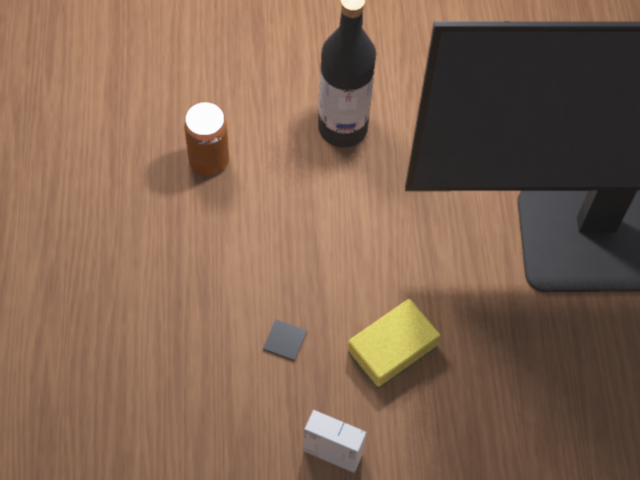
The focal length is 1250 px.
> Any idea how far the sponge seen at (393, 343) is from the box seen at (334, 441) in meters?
0.18
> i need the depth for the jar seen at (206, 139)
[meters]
1.75
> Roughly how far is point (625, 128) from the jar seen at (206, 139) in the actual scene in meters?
0.57
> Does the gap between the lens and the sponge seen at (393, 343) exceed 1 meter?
Yes.
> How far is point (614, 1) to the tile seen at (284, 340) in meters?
0.79
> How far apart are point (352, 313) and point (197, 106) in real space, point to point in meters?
0.36
